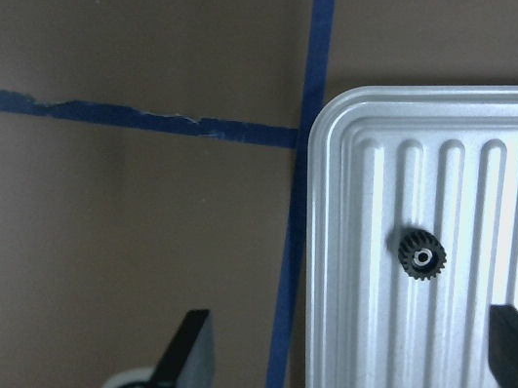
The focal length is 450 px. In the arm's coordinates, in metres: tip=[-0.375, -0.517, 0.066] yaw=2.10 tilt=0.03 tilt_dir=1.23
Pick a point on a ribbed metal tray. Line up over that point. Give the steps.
Ribbed metal tray: at (510, 173)
Where the gripper would land: (335, 251)
Offset right in the image ≈ 0.086 m
Offset up in the image ≈ 0.038 m
Image right, in the arm's axes = (cos(yaw), sin(yaw)) = (cos(2.10), sin(2.10)) = (-0.505, 0.863)
Image up, in the arm's axes = (-sin(yaw), cos(yaw)) = (-0.863, -0.505)
Move = offset right * image right + offset up * image up = 0.086 * (-0.505, 0.863) + 0.038 * (-0.863, -0.505) = (-0.076, 0.055) m
Goal = tip + move = (-0.375, -0.517) + (-0.076, 0.055) = (-0.451, -0.462) m
Length of the move = sqrt((-0.076)^2 + 0.055^2) = 0.094 m
Lined up before moving (within 0.02 m)? 0.094 >= 0.02, so no
